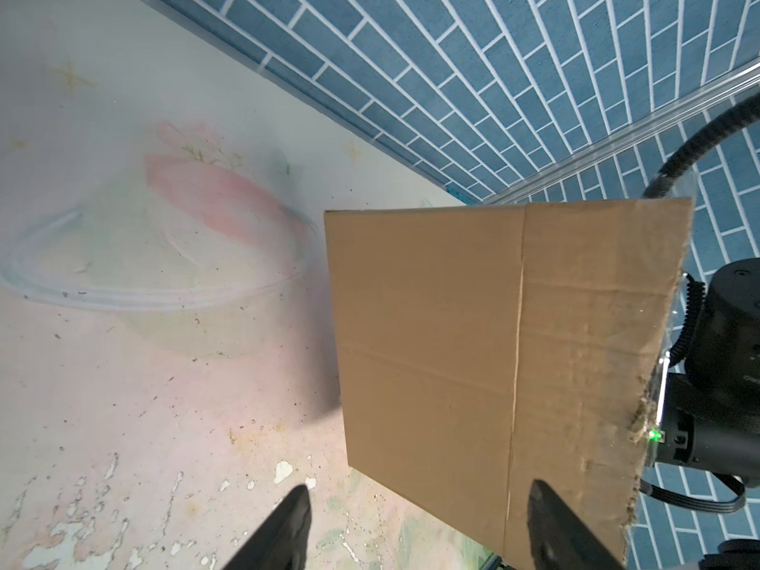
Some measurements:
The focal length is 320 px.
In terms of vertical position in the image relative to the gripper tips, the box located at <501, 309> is further up.
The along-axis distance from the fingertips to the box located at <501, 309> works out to 10.2 cm.
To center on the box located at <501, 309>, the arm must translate right.
